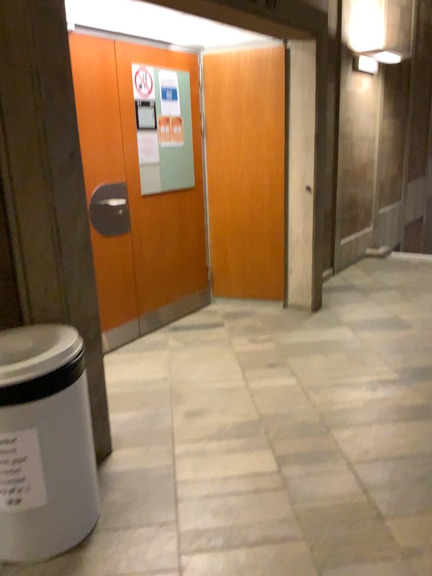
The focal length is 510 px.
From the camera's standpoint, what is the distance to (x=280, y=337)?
3847 millimetres

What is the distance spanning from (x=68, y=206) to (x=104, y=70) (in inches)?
64.0

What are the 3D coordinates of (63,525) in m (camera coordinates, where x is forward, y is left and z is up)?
(1.79, 0.53, -0.83)

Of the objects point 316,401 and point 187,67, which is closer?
point 316,401

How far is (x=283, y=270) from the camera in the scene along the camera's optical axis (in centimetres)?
423

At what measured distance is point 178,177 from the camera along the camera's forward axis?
400 cm

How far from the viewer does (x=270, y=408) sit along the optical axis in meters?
2.81

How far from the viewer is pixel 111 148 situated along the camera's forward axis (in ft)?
11.1

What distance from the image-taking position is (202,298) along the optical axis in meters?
4.49

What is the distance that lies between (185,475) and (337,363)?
4.87 feet

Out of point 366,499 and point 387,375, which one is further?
point 387,375

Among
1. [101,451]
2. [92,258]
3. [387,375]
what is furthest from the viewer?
[92,258]

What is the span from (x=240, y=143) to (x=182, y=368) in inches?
74.3

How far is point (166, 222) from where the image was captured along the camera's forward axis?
397 centimetres

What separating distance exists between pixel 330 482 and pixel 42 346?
131cm

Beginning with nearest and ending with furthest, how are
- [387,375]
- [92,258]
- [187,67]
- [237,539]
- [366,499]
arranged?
[237,539] → [366,499] → [387,375] → [92,258] → [187,67]

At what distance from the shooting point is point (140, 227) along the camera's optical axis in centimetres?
370

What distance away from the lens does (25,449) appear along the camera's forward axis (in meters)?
1.66

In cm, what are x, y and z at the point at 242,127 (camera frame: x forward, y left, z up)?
(406, -21, 129)

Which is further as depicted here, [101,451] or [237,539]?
[101,451]

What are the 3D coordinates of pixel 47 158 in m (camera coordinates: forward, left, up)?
(1.96, 0.65, 0.50)

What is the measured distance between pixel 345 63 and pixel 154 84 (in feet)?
7.13

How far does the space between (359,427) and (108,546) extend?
1.34m
